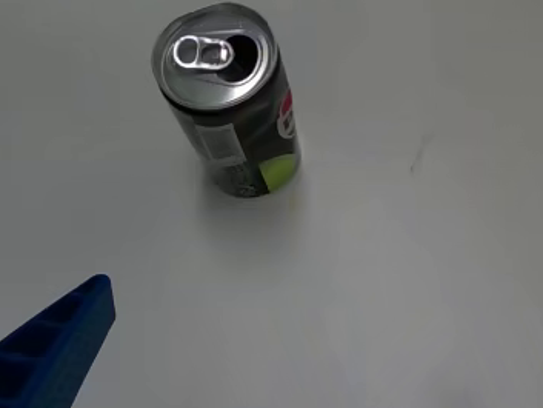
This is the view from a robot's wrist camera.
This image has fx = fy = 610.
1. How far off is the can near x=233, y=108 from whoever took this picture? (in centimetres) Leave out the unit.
24.2
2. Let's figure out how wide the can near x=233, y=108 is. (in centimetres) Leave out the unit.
4.9
